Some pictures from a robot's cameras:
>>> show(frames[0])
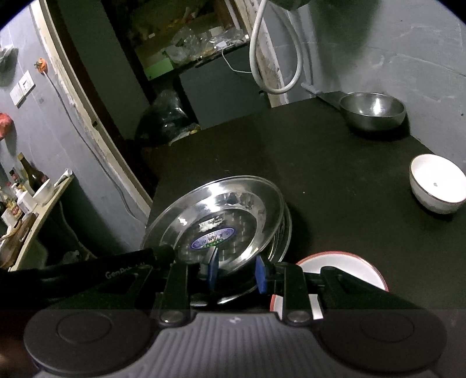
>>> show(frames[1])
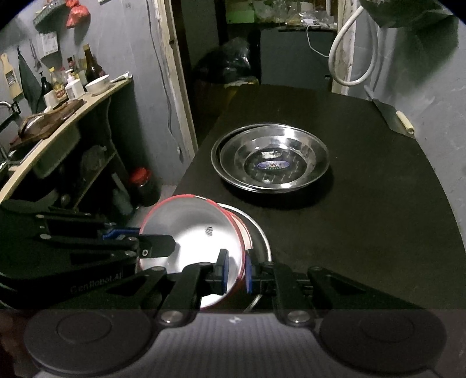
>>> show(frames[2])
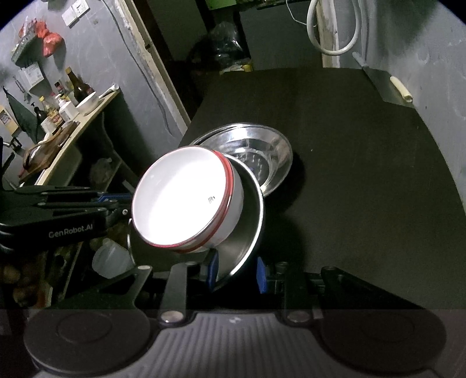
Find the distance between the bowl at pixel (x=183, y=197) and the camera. About 15.5 cm from the camera.
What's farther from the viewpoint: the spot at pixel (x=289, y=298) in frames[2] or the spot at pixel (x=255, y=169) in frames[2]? I think the spot at pixel (x=255, y=169) in frames[2].
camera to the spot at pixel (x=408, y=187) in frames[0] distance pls Maybe 20.9 cm.
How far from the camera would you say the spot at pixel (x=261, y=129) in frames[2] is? I'd estimate 30.4 cm.
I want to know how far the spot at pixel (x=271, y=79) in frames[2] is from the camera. Its depth is about 46.0 cm.
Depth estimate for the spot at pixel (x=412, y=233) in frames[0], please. The depth is 17.0 cm.
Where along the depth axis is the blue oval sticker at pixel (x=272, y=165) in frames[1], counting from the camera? 31.7 cm, roughly.
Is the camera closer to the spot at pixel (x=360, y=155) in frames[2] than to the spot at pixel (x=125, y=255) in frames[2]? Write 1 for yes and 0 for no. 1
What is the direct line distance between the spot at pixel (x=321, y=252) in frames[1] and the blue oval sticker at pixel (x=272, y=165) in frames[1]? About 14.8 cm.
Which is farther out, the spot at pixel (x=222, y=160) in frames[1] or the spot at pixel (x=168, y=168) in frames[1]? The spot at pixel (x=168, y=168) in frames[1] is farther.
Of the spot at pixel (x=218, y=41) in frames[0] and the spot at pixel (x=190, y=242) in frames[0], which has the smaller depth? Pretty sure it's the spot at pixel (x=190, y=242) in frames[0].
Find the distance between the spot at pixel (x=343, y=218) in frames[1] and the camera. Depth: 25.8 cm.
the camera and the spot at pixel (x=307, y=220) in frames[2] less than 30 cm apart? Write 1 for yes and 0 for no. 1
